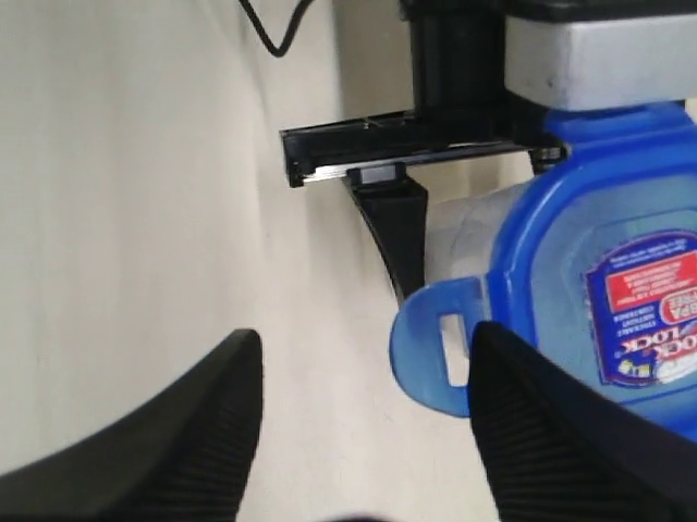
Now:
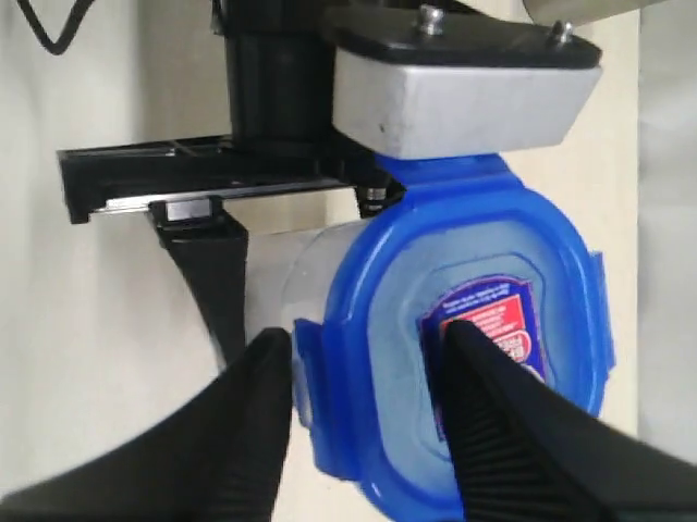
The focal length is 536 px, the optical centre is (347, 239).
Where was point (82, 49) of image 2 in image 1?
[296, 49]
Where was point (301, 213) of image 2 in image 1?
[479, 179]
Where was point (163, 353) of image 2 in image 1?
[362, 301]
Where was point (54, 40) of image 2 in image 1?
[278, 46]
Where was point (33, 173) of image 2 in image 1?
[263, 153]
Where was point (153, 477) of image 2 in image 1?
on the gripper
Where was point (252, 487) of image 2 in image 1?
on the gripper
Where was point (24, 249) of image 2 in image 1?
[258, 214]
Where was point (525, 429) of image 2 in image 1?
on the gripper
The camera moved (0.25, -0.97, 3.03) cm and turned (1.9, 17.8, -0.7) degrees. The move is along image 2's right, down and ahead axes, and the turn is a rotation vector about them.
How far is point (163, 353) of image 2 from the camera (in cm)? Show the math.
Match in image 1: (362, 301)
Lens distortion: small
Without the rotation = (362, 301) rotated by (-1.9, -17.8, 0.7) degrees = (190, 321)
Disparity in y = 321 - 353 = -32 px
Pixels from centre = 321 - 239 = 82 px
Depth = (focal length × move down - pixels from centre × move ahead) / disparity = (536 × (-0.97) - 82 × 3.03) / (-32) = (-519.92 - 248.46) / (-32) = -768.38 / (-32) = 24.0 cm
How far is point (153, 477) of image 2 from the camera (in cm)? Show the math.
Match in image 1: it moves with the camera, so can't triangulate
Depth ≈ 6.0 cm
